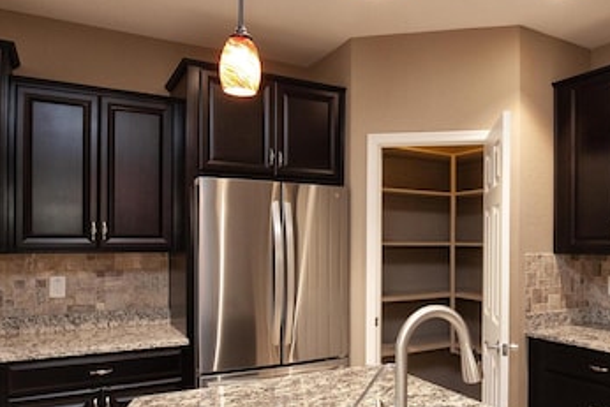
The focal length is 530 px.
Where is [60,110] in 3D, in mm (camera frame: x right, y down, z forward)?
(-1297, -497, 3225)

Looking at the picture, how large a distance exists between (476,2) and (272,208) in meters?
1.62

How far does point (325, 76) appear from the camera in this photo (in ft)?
12.7

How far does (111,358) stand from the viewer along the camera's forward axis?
294cm

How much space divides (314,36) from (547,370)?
253 cm

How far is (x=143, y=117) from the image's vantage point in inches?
133

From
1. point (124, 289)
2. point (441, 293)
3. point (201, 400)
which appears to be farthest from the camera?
point (441, 293)

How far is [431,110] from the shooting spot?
3309 mm

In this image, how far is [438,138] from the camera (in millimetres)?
3269

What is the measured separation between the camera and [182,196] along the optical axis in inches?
132

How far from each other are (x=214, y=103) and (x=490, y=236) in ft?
5.81

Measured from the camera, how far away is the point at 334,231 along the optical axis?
131 inches

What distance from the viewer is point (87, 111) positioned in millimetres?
3255

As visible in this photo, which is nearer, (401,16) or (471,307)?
(401,16)

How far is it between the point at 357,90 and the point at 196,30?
1.06 m

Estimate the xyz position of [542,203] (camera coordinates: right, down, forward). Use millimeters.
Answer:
(1505, -2, 3180)

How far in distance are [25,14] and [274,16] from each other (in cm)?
143

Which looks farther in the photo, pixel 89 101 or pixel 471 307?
pixel 471 307

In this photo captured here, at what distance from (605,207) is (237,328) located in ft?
7.35

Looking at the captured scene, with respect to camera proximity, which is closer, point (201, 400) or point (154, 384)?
point (201, 400)

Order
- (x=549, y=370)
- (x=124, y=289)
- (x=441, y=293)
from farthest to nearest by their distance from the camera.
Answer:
(x=441, y=293) → (x=124, y=289) → (x=549, y=370)

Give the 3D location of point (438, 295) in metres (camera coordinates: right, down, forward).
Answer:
(1.15, 0.79, 4.40)

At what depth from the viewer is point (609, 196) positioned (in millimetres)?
2885
